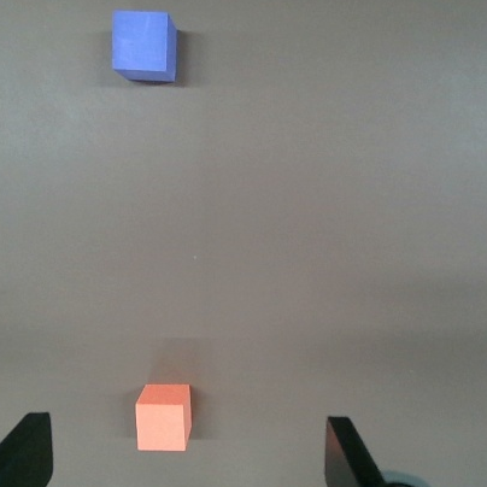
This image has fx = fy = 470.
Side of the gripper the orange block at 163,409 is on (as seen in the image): left
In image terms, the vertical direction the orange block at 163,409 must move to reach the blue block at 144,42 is up.
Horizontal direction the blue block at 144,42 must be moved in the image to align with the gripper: right.
